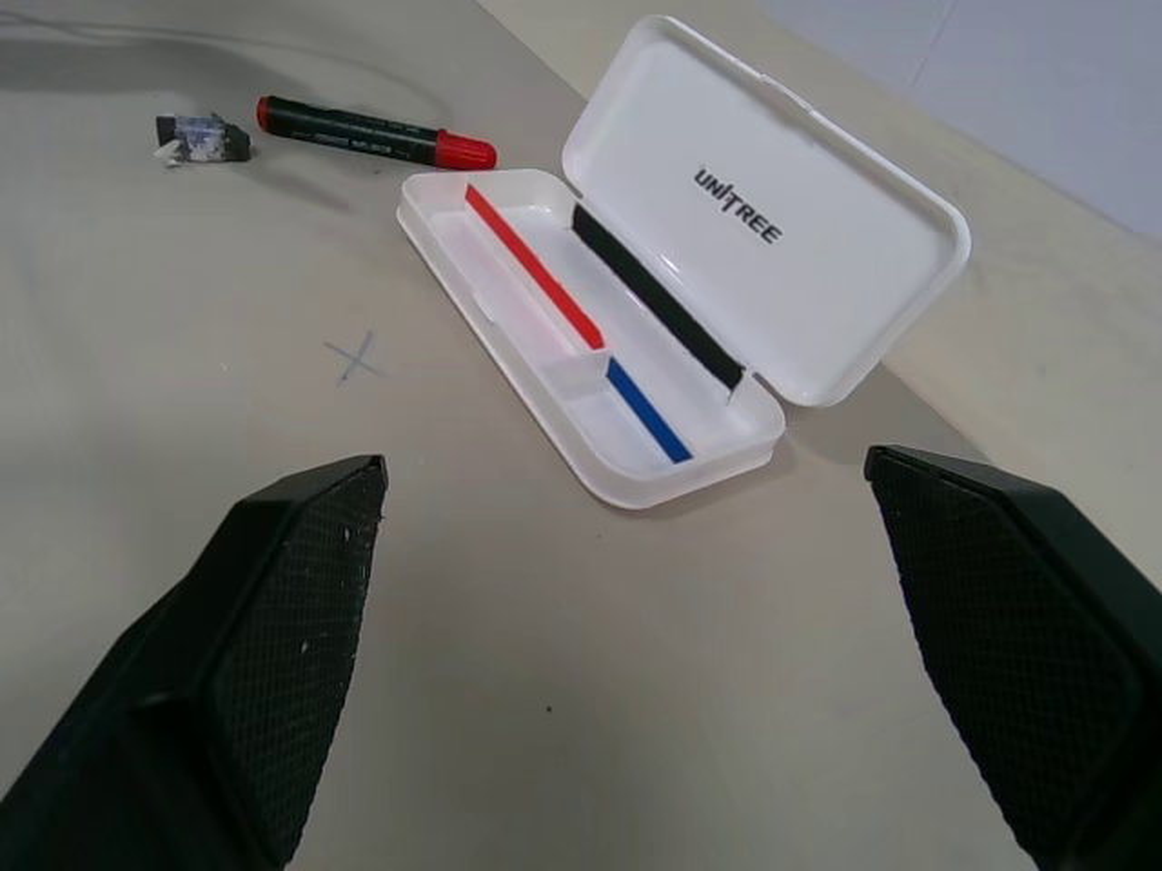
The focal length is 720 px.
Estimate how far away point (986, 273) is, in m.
0.47
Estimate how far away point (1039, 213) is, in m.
0.57
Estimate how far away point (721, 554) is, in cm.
23.8
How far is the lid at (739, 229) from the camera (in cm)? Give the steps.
Real size ~ 9.4 cm
Endpoints: (686, 306), (820, 116)
Size in pixels = sqrt((820 - 686)**2 + (306 - 116)**2) = 232 px
Depth = focal length * real size / size in pixels = 720 * 9.4 / 232 = 29.2 cm
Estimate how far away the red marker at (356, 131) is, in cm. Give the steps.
Real size ~ 12.9 cm
Endpoints: (256, 112), (496, 159)
Size in pixels = sqrt((496 - 256)**2 + (159 - 112)**2) = 245 px
Depth = focal length * real size / size in pixels = 720 * 12.9 / 245 = 37.9 cm
